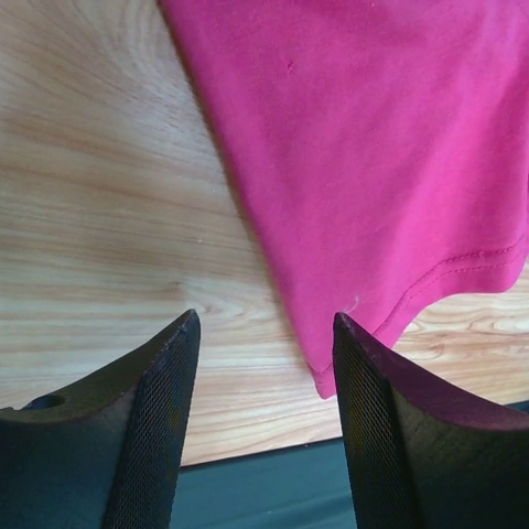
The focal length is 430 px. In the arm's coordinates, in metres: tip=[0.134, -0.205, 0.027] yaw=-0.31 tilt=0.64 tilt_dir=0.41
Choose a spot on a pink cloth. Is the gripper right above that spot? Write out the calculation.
Pink cloth: pixel (388, 129)
Where the gripper would land: (238, 300)
Gap right in the picture ≈ 0.063 m
Gap up in the picture ≈ 0.059 m
Picture right, in the arm's axes = (cos(yaw), sin(yaw)) = (cos(-0.31), sin(-0.31)) = (0.952, -0.305)
Picture up, in the arm's axes = (-sin(yaw), cos(yaw)) = (0.305, 0.952)
Move = gap right × picture right + gap up × picture up = 0.063 × (0.952, -0.305) + 0.059 × (0.305, 0.952) = (0.078, 0.037) m
Goal = tip + move = (0.134, -0.205) + (0.078, 0.037) = (0.212, -0.168) m
Length of the move = √(0.078² + 0.037²) = 0.086 m
Lined up (within 0.02 m)? 0.086 ≥ 0.02, so no
